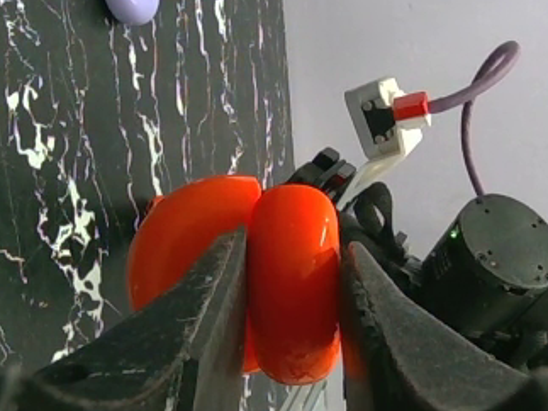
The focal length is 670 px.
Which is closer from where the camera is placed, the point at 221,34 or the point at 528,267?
the point at 528,267

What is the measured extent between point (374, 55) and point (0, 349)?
2.076ft

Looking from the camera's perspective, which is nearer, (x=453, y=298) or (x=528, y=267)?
(x=528, y=267)

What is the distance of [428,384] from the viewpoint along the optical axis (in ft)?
0.230

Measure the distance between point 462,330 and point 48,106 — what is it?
0.244 metres

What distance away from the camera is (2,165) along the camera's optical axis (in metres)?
0.303

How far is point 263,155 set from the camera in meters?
0.710

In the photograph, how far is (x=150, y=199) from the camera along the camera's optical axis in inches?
17.51

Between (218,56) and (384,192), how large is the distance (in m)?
0.259

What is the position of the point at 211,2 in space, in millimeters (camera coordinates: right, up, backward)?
(-54, 174, -565)

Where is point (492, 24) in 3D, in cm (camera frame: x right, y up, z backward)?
(26.5, 21.8, -78.2)

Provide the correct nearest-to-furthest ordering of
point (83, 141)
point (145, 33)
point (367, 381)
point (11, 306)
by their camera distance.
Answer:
point (367, 381) < point (11, 306) < point (83, 141) < point (145, 33)

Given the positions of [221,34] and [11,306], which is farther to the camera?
[221,34]

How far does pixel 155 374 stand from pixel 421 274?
12.17 inches

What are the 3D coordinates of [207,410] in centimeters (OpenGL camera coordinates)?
(-0.9, -2.7, -8.9)

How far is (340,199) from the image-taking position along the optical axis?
37.3cm

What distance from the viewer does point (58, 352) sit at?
1.122 ft

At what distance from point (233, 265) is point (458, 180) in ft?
2.438

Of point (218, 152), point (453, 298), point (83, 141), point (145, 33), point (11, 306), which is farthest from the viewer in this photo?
point (218, 152)

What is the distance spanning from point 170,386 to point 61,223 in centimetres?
29.3

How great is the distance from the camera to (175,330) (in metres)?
0.093

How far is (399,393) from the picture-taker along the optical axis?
0.067 metres

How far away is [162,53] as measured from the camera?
469 millimetres
